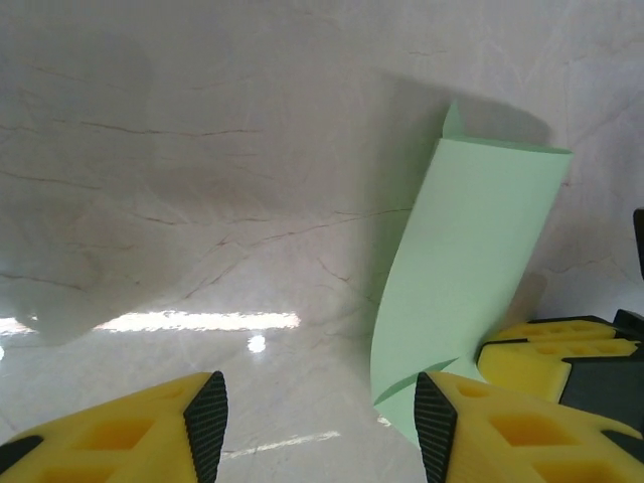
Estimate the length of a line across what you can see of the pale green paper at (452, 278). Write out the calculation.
True span: about 12.7 cm
Endpoints: (394, 424), (507, 142)
Span in the image = sqrt((507 - 394)^2 + (424 - 142)^2) = 304 px
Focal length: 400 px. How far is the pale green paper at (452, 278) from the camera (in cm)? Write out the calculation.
Distance = focal length * true span / span in the image = 400 * 12.7 / 304 = 16.7 cm
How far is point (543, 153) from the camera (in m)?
0.15
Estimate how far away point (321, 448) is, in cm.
17.0
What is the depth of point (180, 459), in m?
0.07
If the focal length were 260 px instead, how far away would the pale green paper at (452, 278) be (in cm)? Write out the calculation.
Distance = focal length * true span / span in the image = 260 * 12.7 / 304 = 10.9 cm
